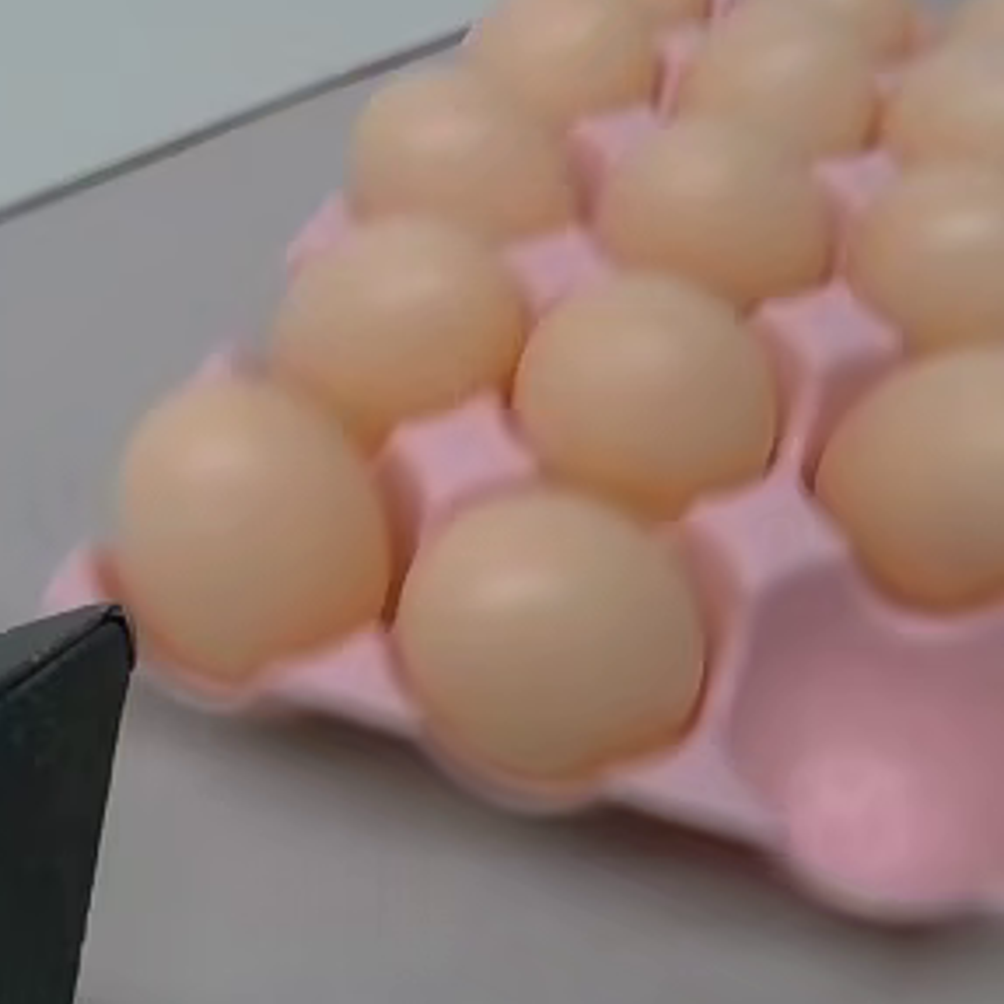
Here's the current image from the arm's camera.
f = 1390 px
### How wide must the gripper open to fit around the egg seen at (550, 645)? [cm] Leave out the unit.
4

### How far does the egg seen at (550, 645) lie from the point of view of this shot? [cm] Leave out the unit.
17

